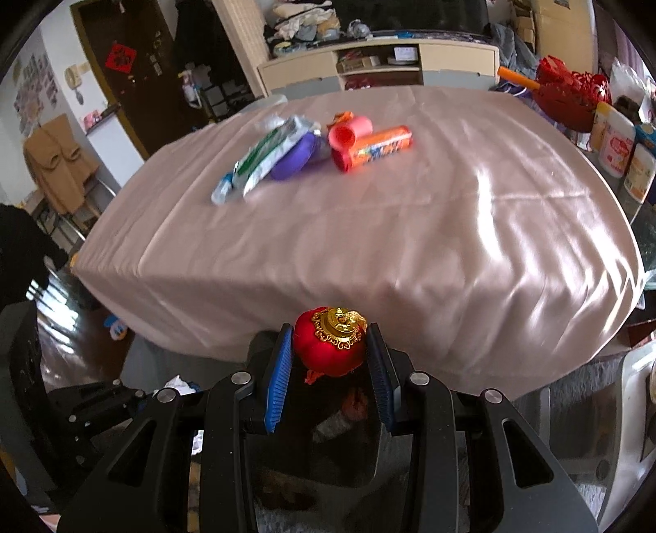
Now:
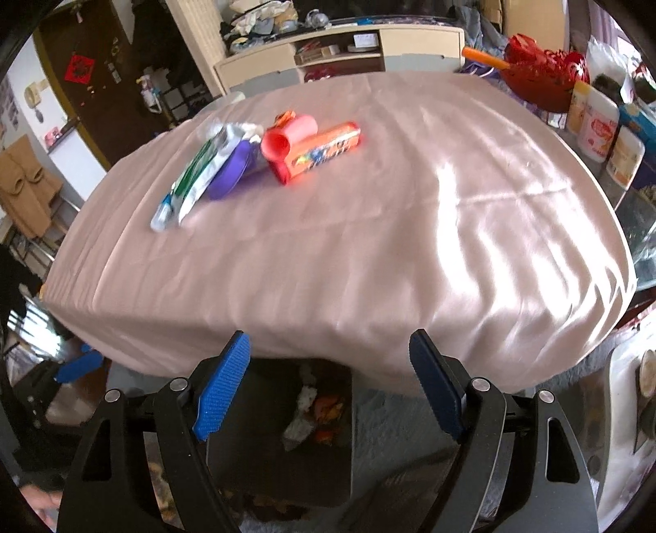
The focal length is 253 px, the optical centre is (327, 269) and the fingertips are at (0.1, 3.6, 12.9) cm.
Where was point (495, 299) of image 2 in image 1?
[524, 274]
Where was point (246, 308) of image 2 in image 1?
[312, 268]
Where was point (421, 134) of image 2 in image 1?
[462, 142]
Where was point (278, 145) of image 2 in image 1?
[344, 138]
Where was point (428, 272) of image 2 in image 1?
[471, 248]
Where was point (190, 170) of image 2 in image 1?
[254, 152]
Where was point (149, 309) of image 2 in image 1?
[207, 270]
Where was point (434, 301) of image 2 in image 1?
[476, 270]
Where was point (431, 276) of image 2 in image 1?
[473, 251]
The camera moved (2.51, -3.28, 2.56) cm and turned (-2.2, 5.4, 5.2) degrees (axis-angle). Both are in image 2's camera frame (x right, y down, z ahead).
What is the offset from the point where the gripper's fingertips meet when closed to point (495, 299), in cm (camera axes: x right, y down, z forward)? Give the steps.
Match in image 1: (524, 274)
Lens distortion: too large to triangulate
Estimated depth ~ 12.9 cm
Right of the camera ~ 10.3 cm
Down from the camera ~ 1.8 cm
From the fingertips = (right, down, depth) - fingertips = (10.3, 1.8, 12.9) - (0.1, 3.6, 12.9) = (10.2, -1.8, 0.0) cm
Is that point where the fingertips would close? no
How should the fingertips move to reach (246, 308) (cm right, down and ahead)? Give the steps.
Match in image 1: (312, 268)
Lens distortion: small
Without the rotation = (312, 268) rotated by (2.2, -5.4, -5.2) degrees = (287, 261)
Disparity in y = 261 - 308 = -47 px
Pixels from centre = 261 - 269 = -8 px
Depth = (focal length * move down - pixels from centre * move ahead) / disparity = (253 * (-3.28) - (-8) * 2.56) / (-47) = (-829.84 - (-20.48)) / (-47) = -809.36 / (-47) = 17.2 cm
Right of the camera ~ -5.8 cm
Down from the camera ~ 2.7 cm
From the fingertips = (right, down, depth) - fingertips = (-5.8, 2.7, 17.2) - (0.1, 3.6, 12.9) = (-5.9, -0.9, 4.3) cm
Is that point where the fingertips would close? no
